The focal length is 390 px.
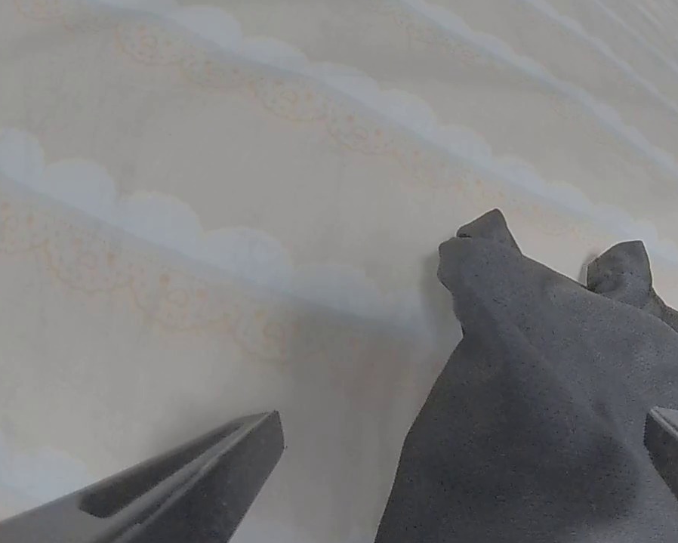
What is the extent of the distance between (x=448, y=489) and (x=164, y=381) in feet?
0.283

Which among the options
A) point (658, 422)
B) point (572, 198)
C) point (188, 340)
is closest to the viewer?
point (658, 422)

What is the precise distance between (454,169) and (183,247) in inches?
4.00

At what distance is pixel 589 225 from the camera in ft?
0.516

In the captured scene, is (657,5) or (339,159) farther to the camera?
(657,5)

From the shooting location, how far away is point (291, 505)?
10.4 centimetres

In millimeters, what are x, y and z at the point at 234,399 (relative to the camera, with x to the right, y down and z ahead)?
(-30, 35, 110)

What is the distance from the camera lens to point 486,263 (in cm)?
12.9

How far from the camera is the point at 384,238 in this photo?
133 millimetres

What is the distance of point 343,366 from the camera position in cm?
11.8

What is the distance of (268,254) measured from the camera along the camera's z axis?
123mm

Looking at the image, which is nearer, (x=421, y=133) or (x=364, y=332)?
(x=364, y=332)

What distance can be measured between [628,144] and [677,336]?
121 mm

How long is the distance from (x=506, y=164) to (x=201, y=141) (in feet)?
0.398

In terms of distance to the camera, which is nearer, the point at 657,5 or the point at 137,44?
the point at 137,44

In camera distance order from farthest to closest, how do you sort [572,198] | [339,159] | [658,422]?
[572,198] > [339,159] > [658,422]

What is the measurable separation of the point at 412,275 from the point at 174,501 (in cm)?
9.5

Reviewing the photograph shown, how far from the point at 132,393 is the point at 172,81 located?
100 millimetres

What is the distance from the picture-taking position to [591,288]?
0.465ft

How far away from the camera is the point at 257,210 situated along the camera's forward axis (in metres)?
0.125

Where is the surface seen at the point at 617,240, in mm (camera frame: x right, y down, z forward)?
(136, -13, 160)

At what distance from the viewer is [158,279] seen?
113 mm

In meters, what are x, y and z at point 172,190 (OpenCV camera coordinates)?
(-0.052, -0.024, 0.121)
